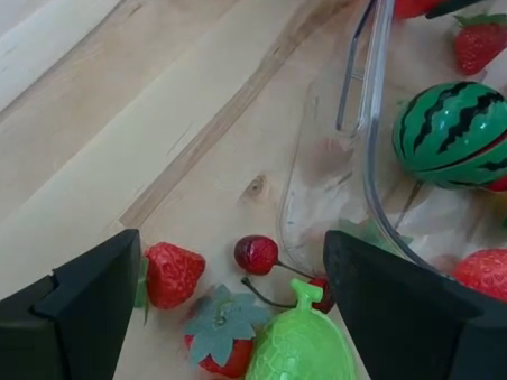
> For a robot that picked up the lime fruit at (304, 341), which way would it carry it to reach the striped watermelon, left or right in the frame?
right
> Which vertical direction in the frame gets the striped watermelon over to the lime fruit at (304, 341)?
down
> Does 0.044 meters of forward motion overshoot the striped watermelon, in terms of where the gripper's fingertips end up? Write 1 for yes and 0 for no.
0
